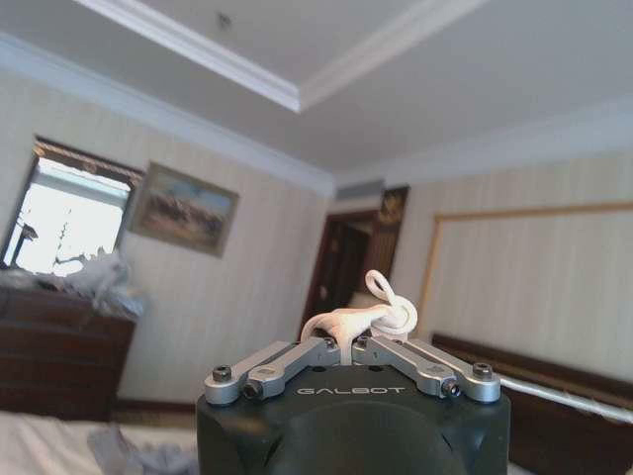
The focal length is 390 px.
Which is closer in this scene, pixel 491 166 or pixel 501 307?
pixel 501 307

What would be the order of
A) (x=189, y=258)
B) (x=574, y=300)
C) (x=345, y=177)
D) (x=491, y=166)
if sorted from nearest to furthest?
(x=574, y=300), (x=491, y=166), (x=189, y=258), (x=345, y=177)

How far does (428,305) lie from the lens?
260.9cm

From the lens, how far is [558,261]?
1.993m

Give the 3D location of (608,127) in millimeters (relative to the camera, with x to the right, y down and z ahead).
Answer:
(1478, -588, 1969)

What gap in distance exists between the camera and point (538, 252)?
208.7 centimetres

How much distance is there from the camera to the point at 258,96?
8.915ft

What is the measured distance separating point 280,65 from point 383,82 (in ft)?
2.358

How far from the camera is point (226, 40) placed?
2359 millimetres

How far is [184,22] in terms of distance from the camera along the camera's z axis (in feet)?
7.467

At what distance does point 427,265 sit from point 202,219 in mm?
1943

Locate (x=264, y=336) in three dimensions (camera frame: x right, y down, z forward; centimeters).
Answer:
(-51.5, 90.2, 372.5)

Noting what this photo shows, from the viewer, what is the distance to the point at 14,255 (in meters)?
2.685

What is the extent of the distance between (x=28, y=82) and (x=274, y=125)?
5.840 ft

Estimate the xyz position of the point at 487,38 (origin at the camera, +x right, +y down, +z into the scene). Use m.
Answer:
(0.741, -0.899, 1.701)

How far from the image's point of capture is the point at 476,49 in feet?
5.859

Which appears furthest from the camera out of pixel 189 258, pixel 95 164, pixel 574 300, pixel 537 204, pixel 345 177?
pixel 345 177

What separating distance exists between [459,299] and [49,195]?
9.611 ft

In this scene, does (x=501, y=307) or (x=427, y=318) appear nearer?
(x=501, y=307)

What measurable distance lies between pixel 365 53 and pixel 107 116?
6.972 ft

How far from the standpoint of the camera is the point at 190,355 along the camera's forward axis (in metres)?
3.364

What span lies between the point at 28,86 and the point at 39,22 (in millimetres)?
570

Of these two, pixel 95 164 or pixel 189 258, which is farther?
pixel 189 258
